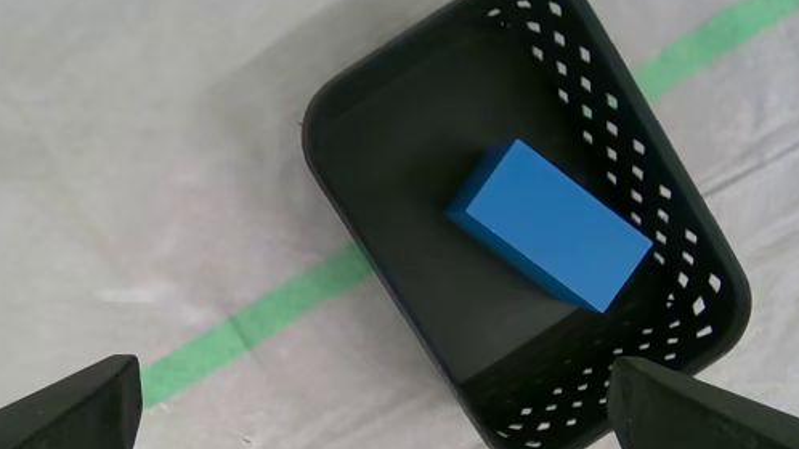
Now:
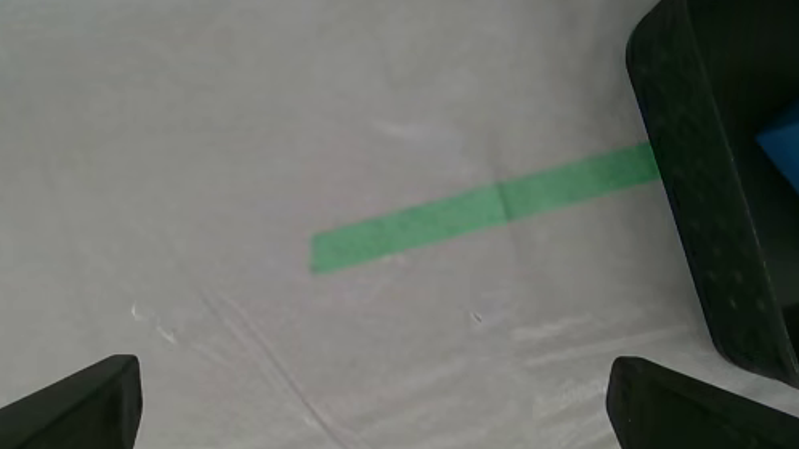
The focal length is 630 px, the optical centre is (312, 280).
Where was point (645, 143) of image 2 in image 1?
[353, 245]
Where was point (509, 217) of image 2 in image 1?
[248, 345]
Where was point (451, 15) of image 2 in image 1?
[142, 175]
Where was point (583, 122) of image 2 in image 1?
[290, 239]
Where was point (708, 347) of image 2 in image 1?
[455, 403]
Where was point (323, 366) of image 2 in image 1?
out of view
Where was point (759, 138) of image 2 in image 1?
[448, 213]
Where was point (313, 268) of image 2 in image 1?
hidden
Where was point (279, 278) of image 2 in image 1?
out of view
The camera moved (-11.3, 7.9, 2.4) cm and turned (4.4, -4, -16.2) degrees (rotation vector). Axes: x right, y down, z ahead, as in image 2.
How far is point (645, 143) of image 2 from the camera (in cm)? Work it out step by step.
In image 1: (353, 245)
Lens distortion: small
Corrected for the turn = (353, 245) rotated by (-4.4, 4, 16.2) degrees = (398, 312)
Shift in x = 398 - 645 = -247 px
Pixels from centre = 398 - 312 = 86 px
Depth = (focal length * move right - pixels from centre * move ahead) / shift = (630 * (-11.3) - 86 * 2.4) / (-247) = (-7119 - 206.4) / (-247) = -7325.4 / (-247) = 29.7 cm
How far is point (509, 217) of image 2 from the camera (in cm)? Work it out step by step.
In image 1: (248, 345)
Lens distortion: small
Corrected for the turn = (248, 345) rotated by (-4.4, 4, 16.2) degrees = (269, 379)
Shift in x = 269 - 509 = -240 px
Pixels from centre = 269 - 312 = -43 px
Depth = (focal length * move right - pixels from centre * move ahead) / shift = (630 * (-11.3) - (-43) * 2.4) / (-240) = (-7119 - (-103.2)) / (-240) = -7015.8 / (-240) = 29.2 cm
